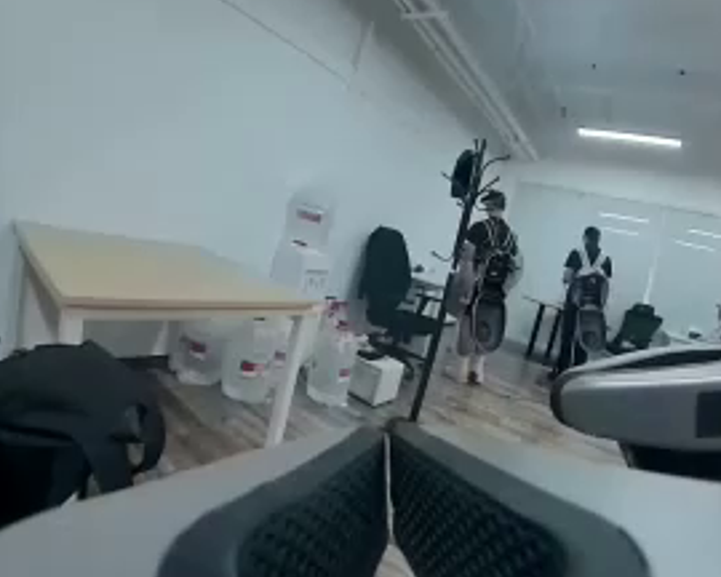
[request] Determine whether the spot at pixel (x=444, y=129) is positioned farther from the camera than the spot at pixel (x=249, y=367). True or false?
[reply] True.
[request] How far off is the spot at pixel (x=172, y=121) from whoever took this picture? (Unit: metres)
[reply] Depth: 1.91 m.
[request] I'm wondering how far the spot at pixel (x=249, y=367) is from the spot at pixel (x=642, y=140). (Unit: metres)
[reply] Close to 4.76 m.
[request] Estimate how far from the lens the spot at pixel (x=361, y=65) is. (Unit: metres)
[reply] Looks like 2.86 m.
[request] Checking: how far is the spot at pixel (x=527, y=532) from my camera right now? (Unit: metres)
[reply] It's roughly 0.07 m from the lens.
[request] Along the viewing direction, how far away is the spot at pixel (x=433, y=273)? (Unit: metres)
[reply] Around 4.47 m.
[request] Distance of the spot at pixel (x=642, y=140) from the lens? (Unit: metres)
[reply] Close to 3.89 m.
